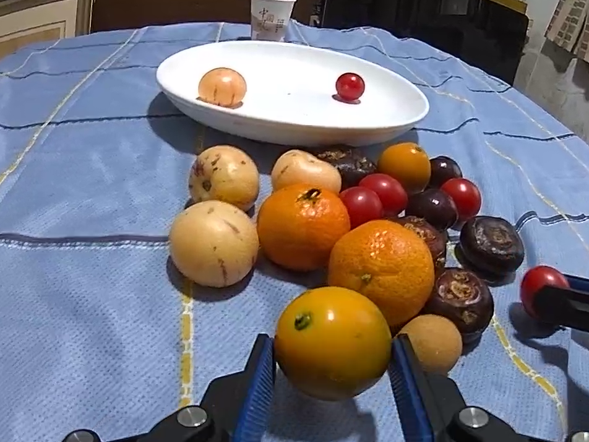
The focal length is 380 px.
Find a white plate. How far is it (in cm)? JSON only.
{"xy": [290, 105], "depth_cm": 33.4}
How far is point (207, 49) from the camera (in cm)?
35.9
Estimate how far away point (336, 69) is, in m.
0.413
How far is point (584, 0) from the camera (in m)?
1.065
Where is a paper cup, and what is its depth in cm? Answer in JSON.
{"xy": [269, 10], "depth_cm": 48.7}
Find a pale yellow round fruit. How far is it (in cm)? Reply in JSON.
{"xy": [211, 239], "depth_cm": 15.8}
